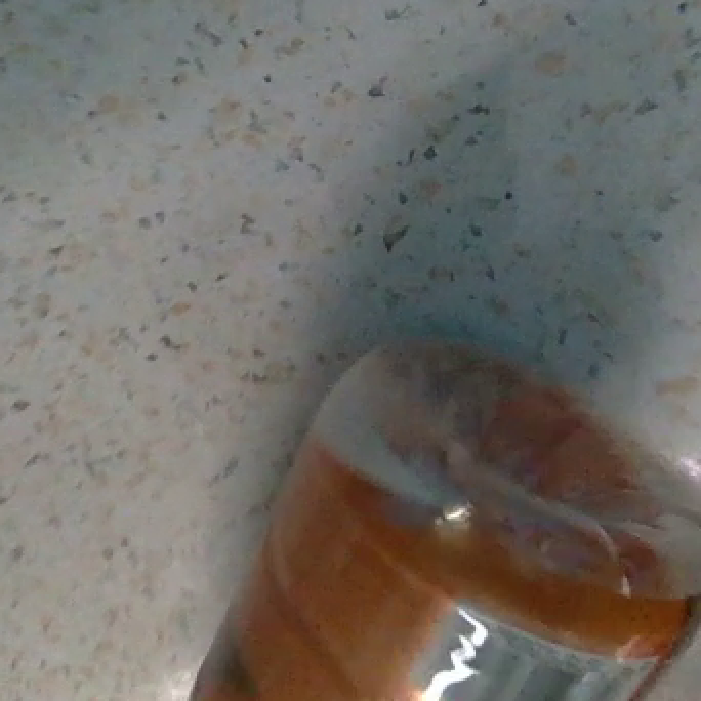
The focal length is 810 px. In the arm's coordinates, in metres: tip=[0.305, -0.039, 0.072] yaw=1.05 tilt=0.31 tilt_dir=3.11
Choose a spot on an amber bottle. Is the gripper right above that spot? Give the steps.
Amber bottle: pixel (460, 615)
Where the gripper would land: (319, 556)
Error right in the image ≈ 0.017 m
Error up in the image ≈ -0.002 m
Image right, in the arm's axes = (cos(yaw), sin(yaw)) = (cos(1.05), sin(1.05)) = (0.498, 0.867)
Image up, in the arm's axes = (-sin(yaw), cos(yaw)) = (-0.867, 0.498)
Move = error right × image right + error up × image up = 0.017 × (0.498, 0.867) + (-0.002) × (-0.867, 0.498) = (0.010, 0.014) m
New position = tip + move = (0.305, -0.039) + (0.010, 0.014) = (0.315, -0.025) m
Length of the move = √(0.010² + 0.014²) = 0.017 m
Lined up (within 0.02 m)? 0.017 < 0.02, so yes
